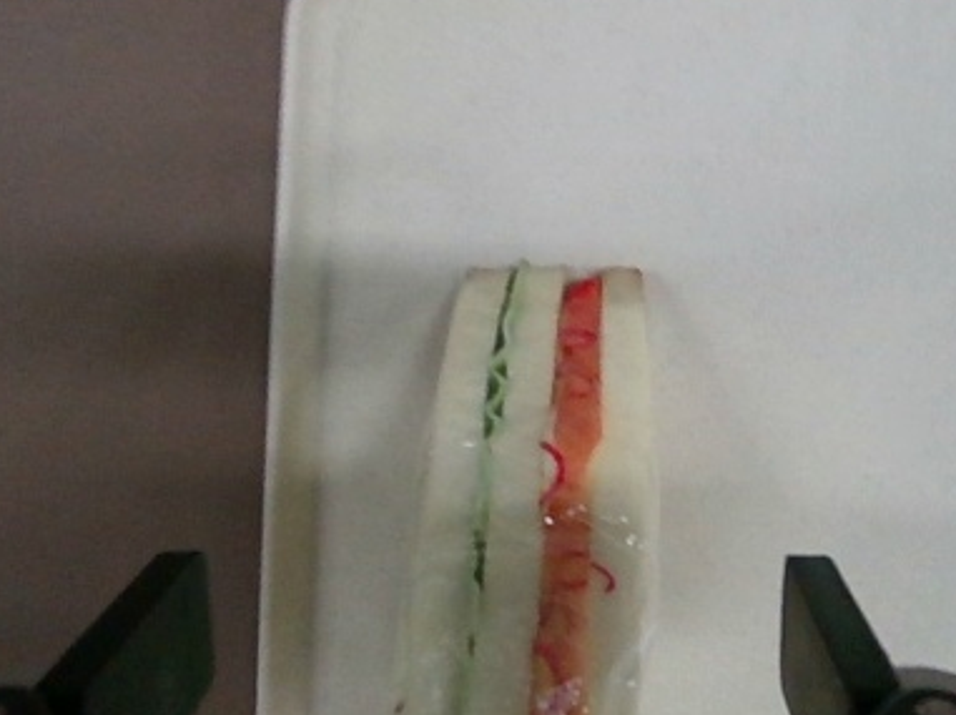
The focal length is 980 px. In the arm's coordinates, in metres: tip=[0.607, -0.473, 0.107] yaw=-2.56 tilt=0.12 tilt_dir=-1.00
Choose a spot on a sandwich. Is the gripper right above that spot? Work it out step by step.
Sandwich: at (535, 570)
Going straight down, the gripper lands at: (509, 538)
Error right in the image ≈ 0.005 m
Error up in the image ≈ -0.006 m
Image right, in the arm's axes = (cos(yaw), sin(yaw)) = (cos(-2.56), sin(-2.56)) = (-0.836, -0.549)
Image up, in the arm's axes = (-sin(yaw), cos(yaw)) = (0.549, -0.836)
Move = error right × image right + error up × image up = 0.005 × (-0.836, -0.549) + (-0.006) × (0.549, -0.836) = (-0.007, 0.002) m
Goal = tip + move = (0.607, -0.473) + (-0.007, 0.002) = (0.600, -0.471) m
Distance to move = √((-0.007)² + 0.002²) = 0.007 m
Lined up (within 0.02 m)? 0.007 < 0.02, so yes
